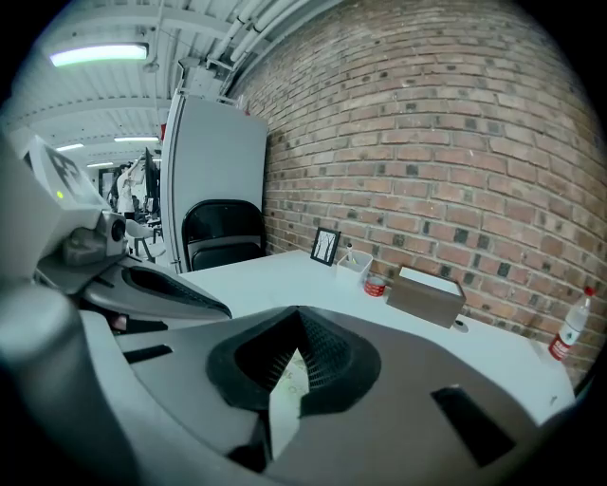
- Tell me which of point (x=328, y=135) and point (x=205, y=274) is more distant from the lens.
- Point (x=328, y=135).
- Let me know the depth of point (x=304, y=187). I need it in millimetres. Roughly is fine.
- ~697 millimetres.
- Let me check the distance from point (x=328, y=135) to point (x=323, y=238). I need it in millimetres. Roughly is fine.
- ~471 millimetres.
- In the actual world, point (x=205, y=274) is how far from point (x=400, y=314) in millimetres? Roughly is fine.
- ~620 millimetres.
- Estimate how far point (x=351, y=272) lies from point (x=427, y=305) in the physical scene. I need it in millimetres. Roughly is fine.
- ~238 millimetres.
